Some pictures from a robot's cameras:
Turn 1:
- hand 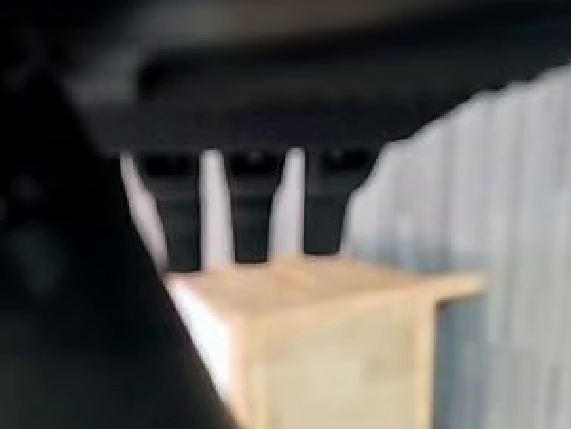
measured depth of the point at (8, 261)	62 millimetres
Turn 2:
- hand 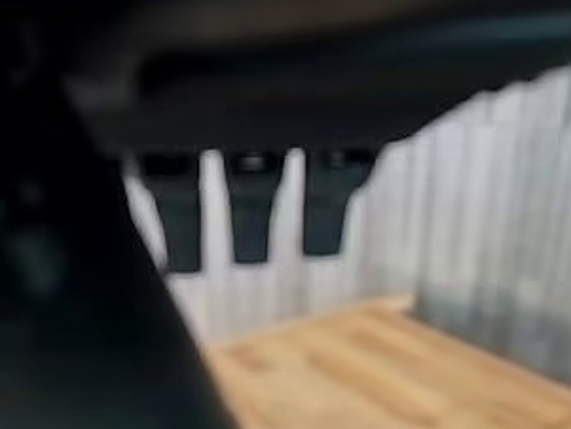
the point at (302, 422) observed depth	590 millimetres
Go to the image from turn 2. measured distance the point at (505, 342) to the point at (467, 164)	279 millimetres
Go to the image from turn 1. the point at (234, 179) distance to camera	141 millimetres
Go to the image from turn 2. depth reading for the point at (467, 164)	894 millimetres
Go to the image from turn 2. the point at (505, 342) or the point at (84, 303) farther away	the point at (505, 342)
